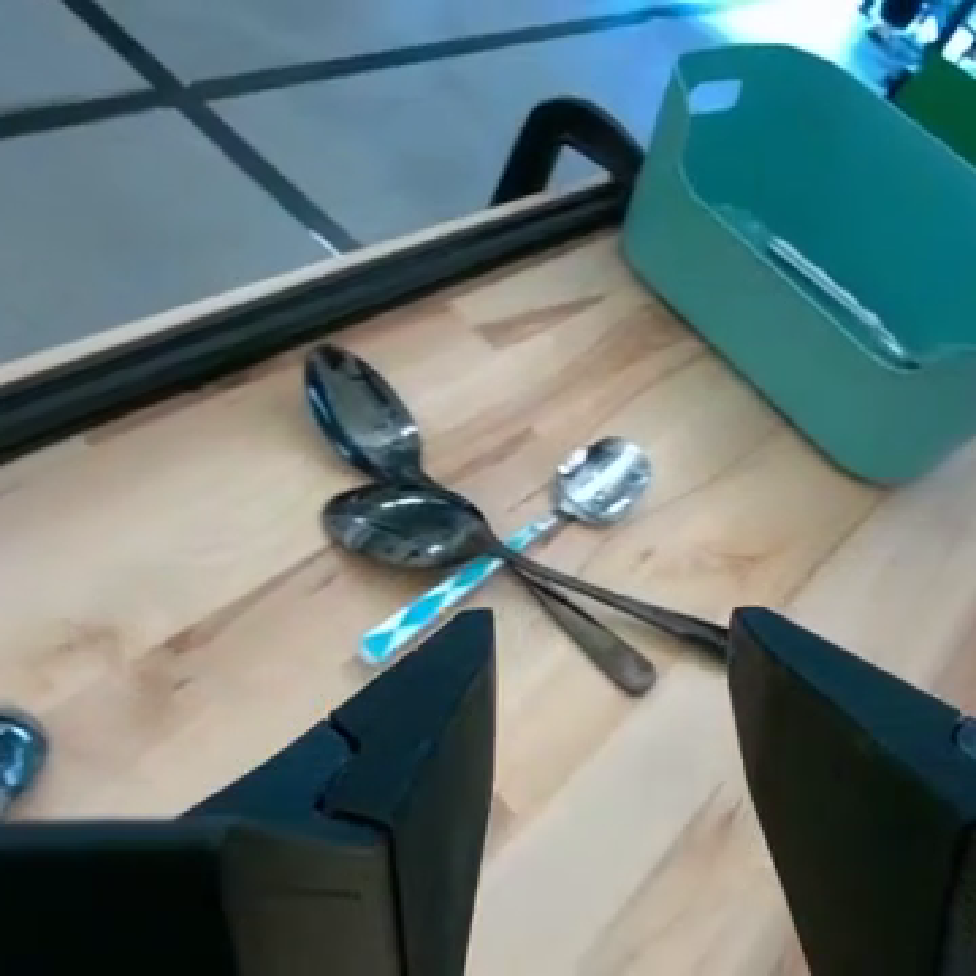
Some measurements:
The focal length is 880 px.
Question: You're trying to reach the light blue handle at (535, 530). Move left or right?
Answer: left

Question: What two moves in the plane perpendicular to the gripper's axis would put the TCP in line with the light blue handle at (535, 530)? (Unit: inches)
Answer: 0.4 left, 3.7 down

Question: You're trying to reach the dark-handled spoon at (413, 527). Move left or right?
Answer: left

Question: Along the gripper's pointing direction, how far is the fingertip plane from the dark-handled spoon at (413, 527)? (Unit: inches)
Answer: 9.4

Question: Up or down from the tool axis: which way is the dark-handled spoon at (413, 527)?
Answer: down

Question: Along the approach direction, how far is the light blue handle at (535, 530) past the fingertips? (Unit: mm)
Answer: 269

